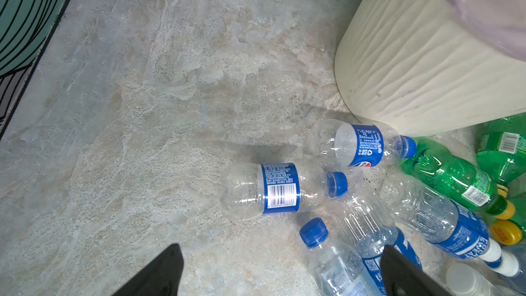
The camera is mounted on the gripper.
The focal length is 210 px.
**To place the blue label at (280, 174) at the yellow cap at (505, 231), which direction across the image would it travel, left or right?**
Right

**left or right: gripper position relative to the blue-labelled bottle at (351, 295) in the image?**
Left

**Which way must the blue-labelled bottle at (351, 295) move to reach the green bottle at (458, 180), left or right?**
Right

**Looking from the blue-labelled bottle at (351, 295) in the image, is the yellow cap at (505, 231) up or down?**
Up

